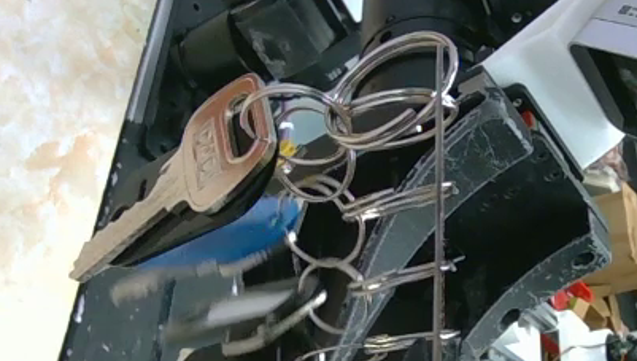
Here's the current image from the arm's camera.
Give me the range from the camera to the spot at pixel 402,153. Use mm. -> 205
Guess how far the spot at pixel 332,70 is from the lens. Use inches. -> 20.0
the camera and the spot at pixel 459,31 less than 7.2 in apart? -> No.
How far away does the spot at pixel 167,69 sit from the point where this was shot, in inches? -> 22.0
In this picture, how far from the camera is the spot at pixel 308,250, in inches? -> 8.6
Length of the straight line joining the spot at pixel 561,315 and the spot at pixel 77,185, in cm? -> 79.8
